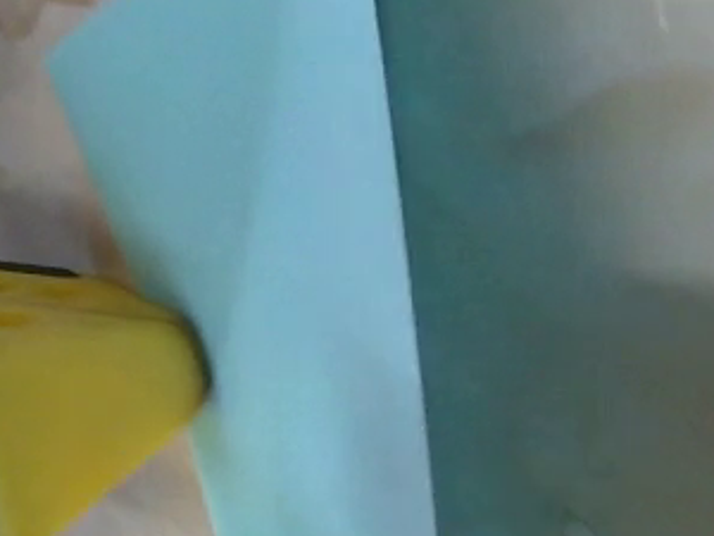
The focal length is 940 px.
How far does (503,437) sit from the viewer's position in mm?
107

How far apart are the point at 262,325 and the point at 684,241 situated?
64 mm

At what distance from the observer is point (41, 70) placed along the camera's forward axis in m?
0.162

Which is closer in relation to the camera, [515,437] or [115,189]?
[515,437]

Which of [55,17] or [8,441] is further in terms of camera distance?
[55,17]

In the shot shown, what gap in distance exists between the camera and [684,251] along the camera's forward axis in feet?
0.272

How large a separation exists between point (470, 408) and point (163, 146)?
6.0 centimetres

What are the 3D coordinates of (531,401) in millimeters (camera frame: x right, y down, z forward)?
(18, 14, 101)

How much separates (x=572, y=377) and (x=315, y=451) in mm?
44

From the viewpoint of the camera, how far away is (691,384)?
0.087 meters

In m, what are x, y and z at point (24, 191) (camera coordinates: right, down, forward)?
(-0.068, -0.015, 0.185)

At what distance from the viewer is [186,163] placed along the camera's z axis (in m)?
0.133

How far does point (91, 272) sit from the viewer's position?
17.4 centimetres

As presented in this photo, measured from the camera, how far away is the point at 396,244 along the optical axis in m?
0.099

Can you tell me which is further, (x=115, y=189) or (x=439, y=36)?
(x=115, y=189)

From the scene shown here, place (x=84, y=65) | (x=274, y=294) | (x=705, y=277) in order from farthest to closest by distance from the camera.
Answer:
(x=84, y=65)
(x=274, y=294)
(x=705, y=277)

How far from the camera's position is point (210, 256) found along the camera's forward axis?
136mm

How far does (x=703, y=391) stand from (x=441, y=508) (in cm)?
4.3

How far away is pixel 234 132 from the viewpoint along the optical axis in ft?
0.401

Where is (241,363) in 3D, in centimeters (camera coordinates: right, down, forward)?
(-1.7, 1.4, 13.8)

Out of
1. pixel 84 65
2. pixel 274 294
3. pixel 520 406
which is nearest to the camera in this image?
pixel 520 406

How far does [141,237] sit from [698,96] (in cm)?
9.7

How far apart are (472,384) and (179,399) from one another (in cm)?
5.5
